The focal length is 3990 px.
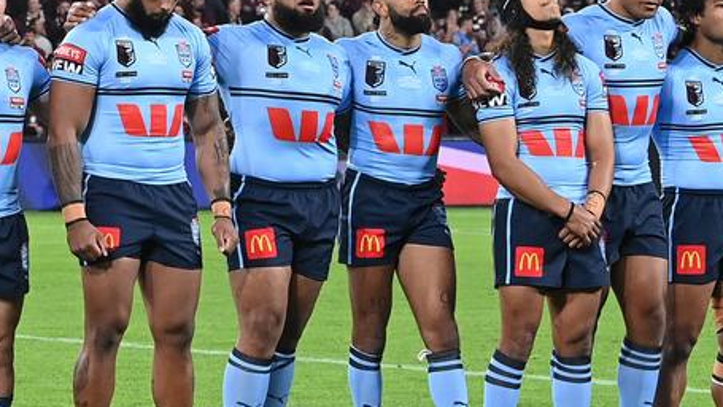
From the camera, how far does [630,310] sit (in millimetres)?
18758

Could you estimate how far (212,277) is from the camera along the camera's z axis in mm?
37879

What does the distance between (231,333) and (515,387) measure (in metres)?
11.6

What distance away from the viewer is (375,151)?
61.4ft

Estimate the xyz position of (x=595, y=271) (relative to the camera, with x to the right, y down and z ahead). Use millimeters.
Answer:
(1049, 303, 17928)

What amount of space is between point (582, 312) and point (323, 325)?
490 inches

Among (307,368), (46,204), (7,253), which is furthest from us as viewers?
(46,204)

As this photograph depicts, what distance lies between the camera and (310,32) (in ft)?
61.0

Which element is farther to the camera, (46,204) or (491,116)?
(46,204)

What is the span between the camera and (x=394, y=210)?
18.5 metres

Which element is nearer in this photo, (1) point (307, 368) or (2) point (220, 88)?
(2) point (220, 88)

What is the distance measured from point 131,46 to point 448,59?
2409 millimetres

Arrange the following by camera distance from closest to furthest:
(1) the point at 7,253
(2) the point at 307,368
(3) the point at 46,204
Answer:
(1) the point at 7,253
(2) the point at 307,368
(3) the point at 46,204

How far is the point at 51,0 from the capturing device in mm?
53219

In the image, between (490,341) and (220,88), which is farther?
(490,341)

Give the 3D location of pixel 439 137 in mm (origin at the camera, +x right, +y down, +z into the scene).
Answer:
(369, -313, 18921)

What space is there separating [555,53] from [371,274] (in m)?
1.40

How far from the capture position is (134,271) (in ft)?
56.2

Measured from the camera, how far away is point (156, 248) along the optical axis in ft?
56.5

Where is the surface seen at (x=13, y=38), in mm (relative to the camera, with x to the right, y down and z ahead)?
(-1541, -728, 17663)

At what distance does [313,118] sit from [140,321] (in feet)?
42.1

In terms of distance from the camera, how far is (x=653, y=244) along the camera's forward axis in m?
18.7

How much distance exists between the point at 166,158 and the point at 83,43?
71 centimetres
